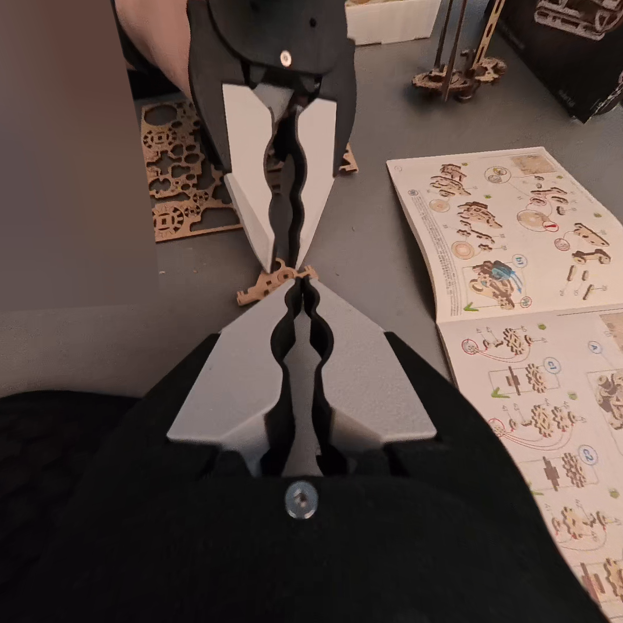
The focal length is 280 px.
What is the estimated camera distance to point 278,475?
0.16 m

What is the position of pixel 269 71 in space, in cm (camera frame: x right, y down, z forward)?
(-2.3, -12.7, 14.4)

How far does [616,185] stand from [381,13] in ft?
0.90

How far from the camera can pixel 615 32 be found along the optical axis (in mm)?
218

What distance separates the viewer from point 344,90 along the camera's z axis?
16.2cm

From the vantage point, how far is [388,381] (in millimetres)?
79

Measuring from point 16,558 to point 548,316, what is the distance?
31.5 cm

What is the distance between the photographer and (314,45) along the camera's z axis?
0.475ft

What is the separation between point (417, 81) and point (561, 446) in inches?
12.33

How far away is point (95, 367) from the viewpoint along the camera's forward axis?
17.8cm

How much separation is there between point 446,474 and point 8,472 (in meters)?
0.20

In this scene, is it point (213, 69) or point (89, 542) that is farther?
point (213, 69)

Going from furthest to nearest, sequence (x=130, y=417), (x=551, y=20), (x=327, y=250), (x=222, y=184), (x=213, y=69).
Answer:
1. (x=551, y=20)
2. (x=222, y=184)
3. (x=327, y=250)
4. (x=213, y=69)
5. (x=130, y=417)

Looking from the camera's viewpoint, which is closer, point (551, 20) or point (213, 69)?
point (213, 69)

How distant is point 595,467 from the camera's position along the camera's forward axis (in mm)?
159

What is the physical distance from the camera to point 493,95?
10.87 inches

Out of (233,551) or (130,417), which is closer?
(233,551)

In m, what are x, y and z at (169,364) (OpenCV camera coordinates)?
(-0.091, 0.034, 0.179)

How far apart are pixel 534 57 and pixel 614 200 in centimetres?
17.8

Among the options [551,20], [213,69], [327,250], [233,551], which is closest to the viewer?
[233,551]

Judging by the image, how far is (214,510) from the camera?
0.162 ft

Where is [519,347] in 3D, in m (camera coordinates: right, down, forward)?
(0.131, 0.022, 0.182)

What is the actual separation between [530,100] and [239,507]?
1.306 feet
